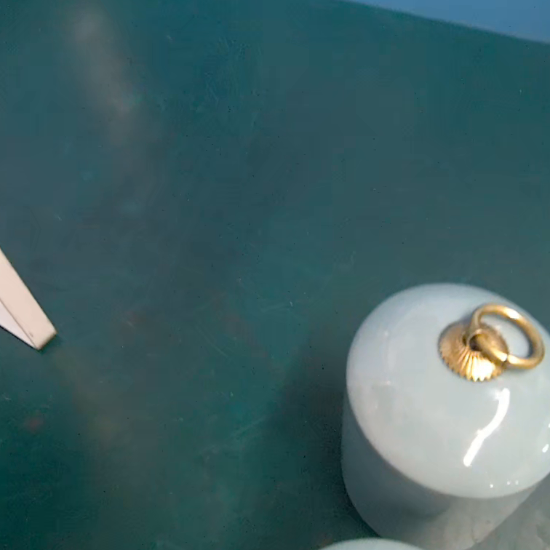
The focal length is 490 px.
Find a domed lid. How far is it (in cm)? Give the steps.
Pixel: (474, 438)
Opposite edges: (402, 473), (520, 310)
Apparent span = √((520 − 402)² + (473 − 310)²) = 201 px
Real span ≈ 5.7 cm
Distance from the camera = focal length × real span ÷ apparent span = 490 × 5.7 ÷ 201 = 13.9 cm
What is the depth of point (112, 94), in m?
0.34
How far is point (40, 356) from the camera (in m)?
0.23
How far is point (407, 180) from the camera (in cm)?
31.0
